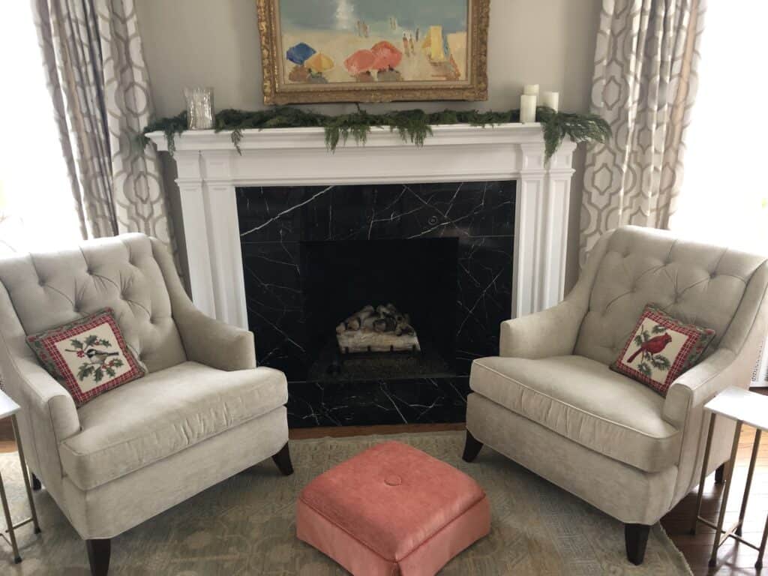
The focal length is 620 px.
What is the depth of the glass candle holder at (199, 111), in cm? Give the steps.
Edge pixels: (198, 87), (200, 129)
Actual span ≈ 19.4 cm
Span in pixels = √((200 - 198)² + (129 - 87)²) = 42 px
Distance = focal length × actual span / span in pixels = 620 × 19.4 / 42 = 286.4 cm
